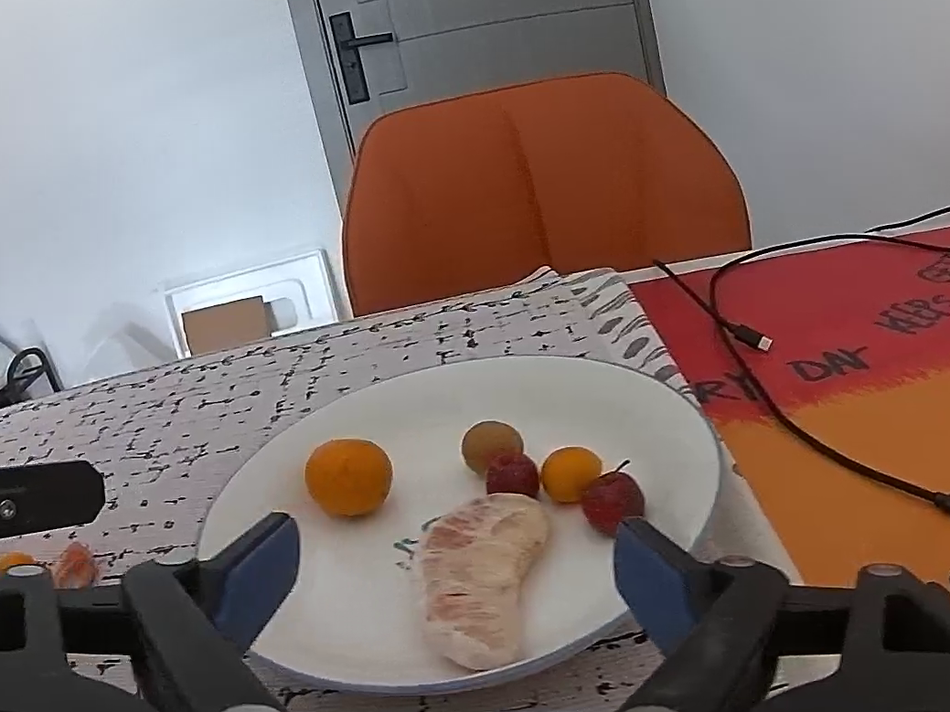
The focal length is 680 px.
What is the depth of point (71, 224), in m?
1.69
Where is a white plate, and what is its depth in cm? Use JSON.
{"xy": [526, 400], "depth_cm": 32.8}
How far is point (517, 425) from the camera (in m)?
0.33
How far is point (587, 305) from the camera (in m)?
0.47
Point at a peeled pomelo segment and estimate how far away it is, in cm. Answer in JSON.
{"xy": [485, 583], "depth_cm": 22.5}
